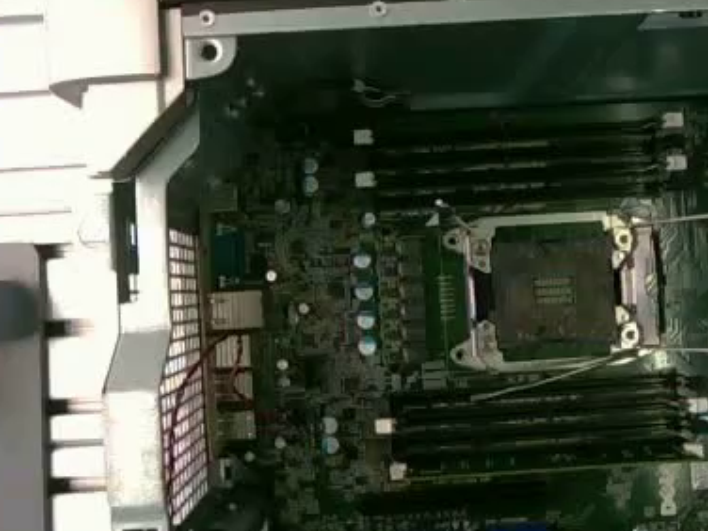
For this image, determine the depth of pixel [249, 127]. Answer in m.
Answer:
It's 0.348 metres away.
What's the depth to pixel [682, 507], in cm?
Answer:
35.4 centimetres or so.
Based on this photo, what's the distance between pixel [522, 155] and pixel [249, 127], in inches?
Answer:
Straight line: 5.2 inches.
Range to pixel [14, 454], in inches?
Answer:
Roughly 15.0 inches.
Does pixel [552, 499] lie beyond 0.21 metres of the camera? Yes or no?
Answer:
yes
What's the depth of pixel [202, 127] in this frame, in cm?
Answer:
Pixel [202, 127] sits about 23.5 centimetres away.
